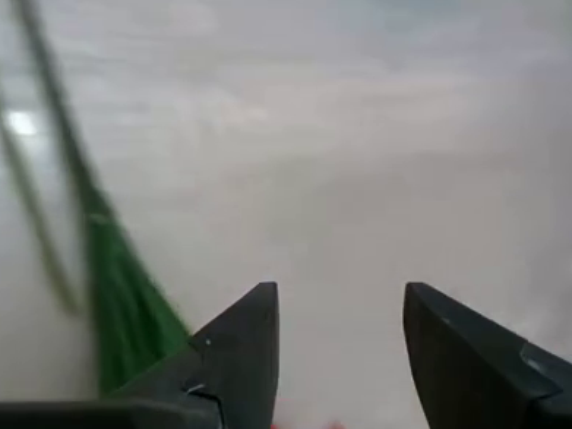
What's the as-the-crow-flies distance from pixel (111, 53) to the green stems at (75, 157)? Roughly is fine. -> I'd say 0.05 m.
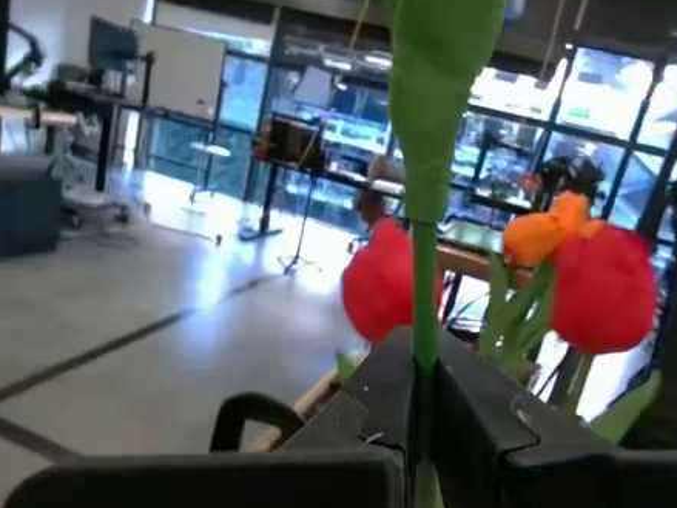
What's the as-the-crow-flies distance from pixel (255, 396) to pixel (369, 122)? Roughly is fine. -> I'd say 4.22 m.
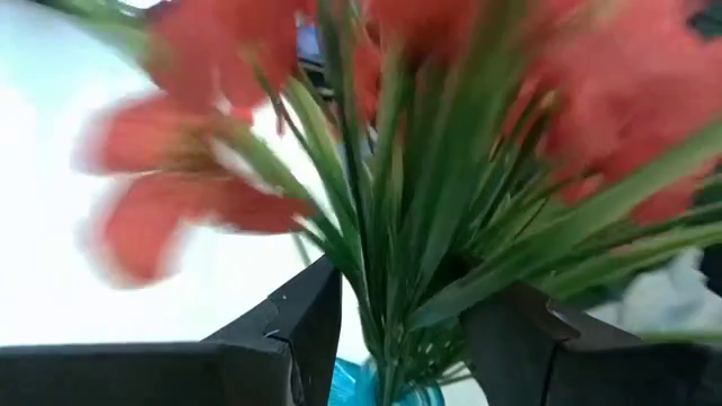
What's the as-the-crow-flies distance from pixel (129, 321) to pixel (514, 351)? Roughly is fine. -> I'd say 0.28 m.
